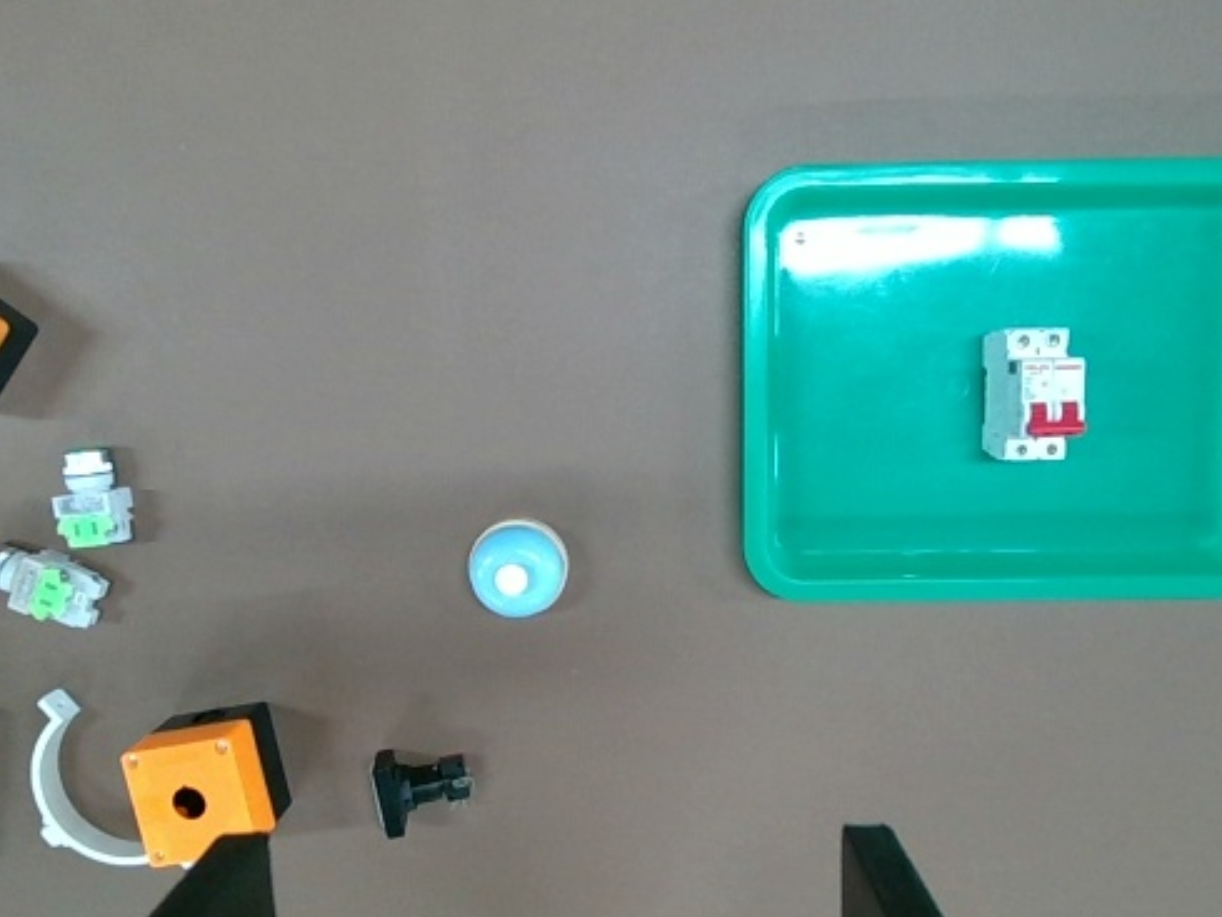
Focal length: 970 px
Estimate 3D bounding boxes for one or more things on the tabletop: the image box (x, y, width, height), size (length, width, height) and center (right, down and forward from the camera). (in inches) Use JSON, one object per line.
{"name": "black plastic part", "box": [372, 750, 100, 90], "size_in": [2.3, 1.8, 1.5], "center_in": [-4.9, 8.7, 25.2]}

